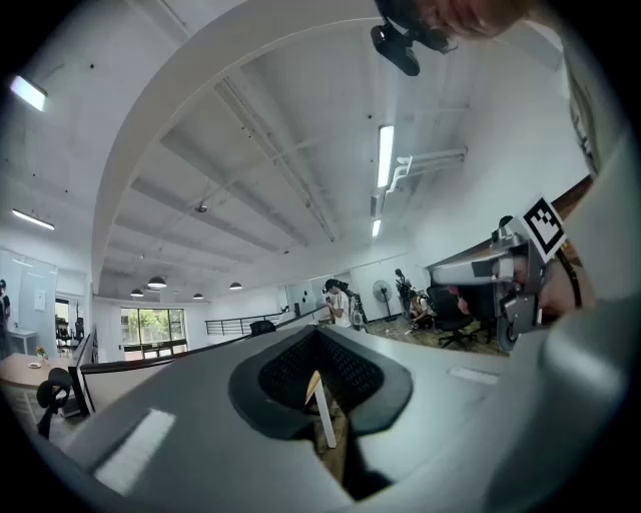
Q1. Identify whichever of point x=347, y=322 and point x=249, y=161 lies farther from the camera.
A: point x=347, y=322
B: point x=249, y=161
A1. B

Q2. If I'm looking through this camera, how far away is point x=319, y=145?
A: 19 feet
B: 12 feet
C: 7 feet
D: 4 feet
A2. C

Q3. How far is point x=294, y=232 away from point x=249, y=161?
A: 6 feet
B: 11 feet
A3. B

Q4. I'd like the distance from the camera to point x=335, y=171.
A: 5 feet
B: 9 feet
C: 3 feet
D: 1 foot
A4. B

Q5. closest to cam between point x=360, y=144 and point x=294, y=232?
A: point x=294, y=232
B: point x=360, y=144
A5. B

